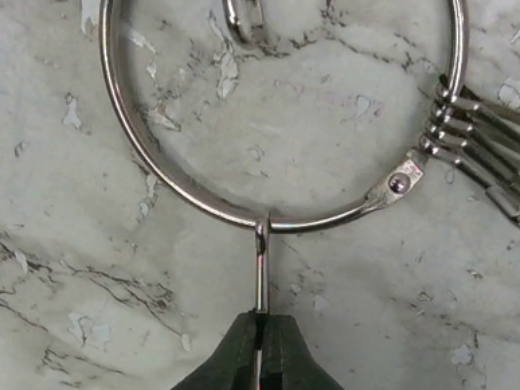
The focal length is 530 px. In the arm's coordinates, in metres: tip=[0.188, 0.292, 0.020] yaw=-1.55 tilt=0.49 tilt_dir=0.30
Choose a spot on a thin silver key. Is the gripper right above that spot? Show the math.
Thin silver key: at (261, 272)
Spot straight below the gripper: (268, 312)
Gap right in the image: about -0.002 m
Gap up in the image: about 0.015 m
Image right, in the arm's axes = (cos(yaw), sin(yaw)) = (cos(-1.55), sin(-1.55)) = (0.021, -1.000)
Image up, in the arm's axes = (-sin(yaw), cos(yaw)) = (1.000, 0.021)
Move = gap right * image right + gap up * image up = -0.002 * (0.021, -1.000) + 0.015 * (1.000, 0.021) = (0.015, 0.002) m
Goal = tip + move = (0.188, 0.292) + (0.015, 0.002) = (0.203, 0.294) m
Length of the move = sqrt(0.015^2 + 0.002^2) = 0.015 m
Lined up (within 0.02 m)? 0.015 < 0.02, so yes
